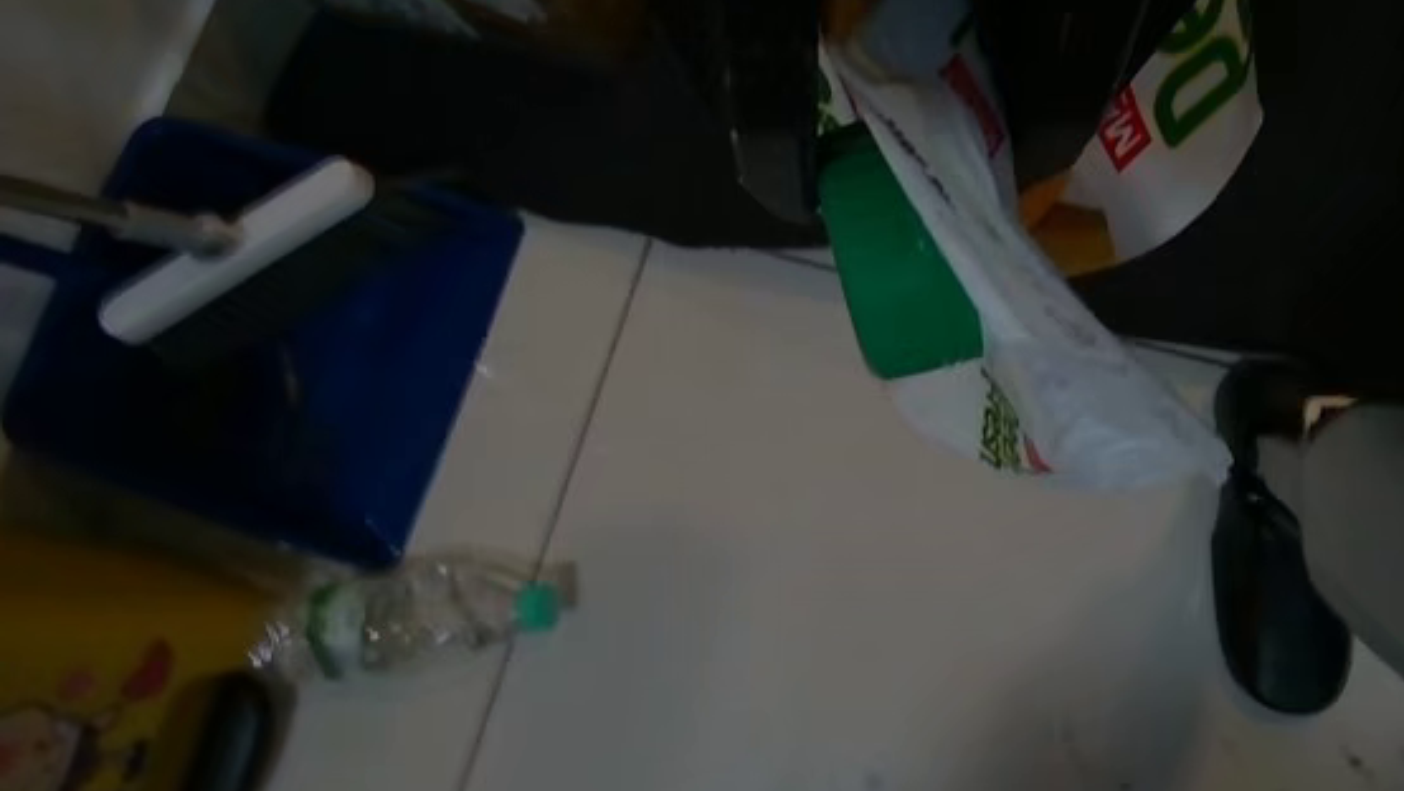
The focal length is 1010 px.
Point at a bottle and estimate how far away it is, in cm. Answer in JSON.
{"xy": [447, 607], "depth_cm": 64.1}
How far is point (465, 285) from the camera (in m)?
0.720
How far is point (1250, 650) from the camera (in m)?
0.555
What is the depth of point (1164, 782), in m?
0.556
